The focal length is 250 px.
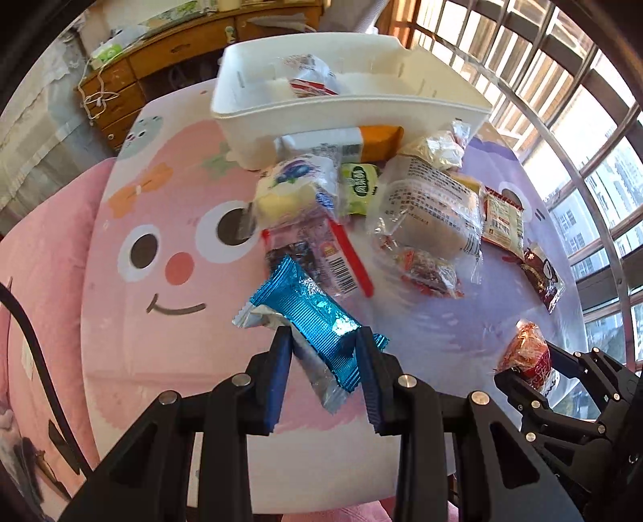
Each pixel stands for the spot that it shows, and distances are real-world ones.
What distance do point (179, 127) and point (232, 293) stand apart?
0.954 feet

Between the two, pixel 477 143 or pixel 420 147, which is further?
pixel 477 143

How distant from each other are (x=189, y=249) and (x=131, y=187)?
162mm

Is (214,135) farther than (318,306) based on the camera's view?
Yes

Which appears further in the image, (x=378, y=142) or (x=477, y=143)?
(x=477, y=143)

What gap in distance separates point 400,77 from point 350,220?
357 mm

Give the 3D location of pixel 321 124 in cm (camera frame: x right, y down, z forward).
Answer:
(0.1, -13.7, 20.0)

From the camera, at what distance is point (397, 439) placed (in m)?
0.166

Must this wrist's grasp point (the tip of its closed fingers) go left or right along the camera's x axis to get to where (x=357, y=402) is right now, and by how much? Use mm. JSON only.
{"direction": "right", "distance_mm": 31}

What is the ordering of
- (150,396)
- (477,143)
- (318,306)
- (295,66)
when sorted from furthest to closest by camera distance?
1. (477,143)
2. (295,66)
3. (150,396)
4. (318,306)

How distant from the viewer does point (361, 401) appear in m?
0.178

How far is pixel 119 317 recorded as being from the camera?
0.638ft

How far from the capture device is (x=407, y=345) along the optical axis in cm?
19.3

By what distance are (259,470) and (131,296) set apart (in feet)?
0.685

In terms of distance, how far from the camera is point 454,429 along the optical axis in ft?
0.202

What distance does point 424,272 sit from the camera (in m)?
0.174

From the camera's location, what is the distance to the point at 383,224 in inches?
7.55

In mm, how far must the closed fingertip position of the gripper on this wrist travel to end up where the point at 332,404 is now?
37

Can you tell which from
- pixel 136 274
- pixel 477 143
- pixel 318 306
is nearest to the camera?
pixel 318 306

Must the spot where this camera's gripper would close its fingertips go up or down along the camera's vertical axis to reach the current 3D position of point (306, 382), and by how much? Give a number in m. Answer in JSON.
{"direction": "down", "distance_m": 0.053}

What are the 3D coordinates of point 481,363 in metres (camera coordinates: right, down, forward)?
(0.152, 0.085, 0.186)

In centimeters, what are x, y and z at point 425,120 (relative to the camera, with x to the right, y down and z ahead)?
(11.1, -15.9, 20.7)

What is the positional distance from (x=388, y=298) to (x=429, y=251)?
54mm

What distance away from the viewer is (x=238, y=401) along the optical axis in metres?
0.066

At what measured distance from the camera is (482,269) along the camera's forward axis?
217mm

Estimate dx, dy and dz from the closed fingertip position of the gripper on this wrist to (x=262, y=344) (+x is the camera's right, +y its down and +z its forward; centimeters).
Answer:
(-4.7, 2.4, 6.2)

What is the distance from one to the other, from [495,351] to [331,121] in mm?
270
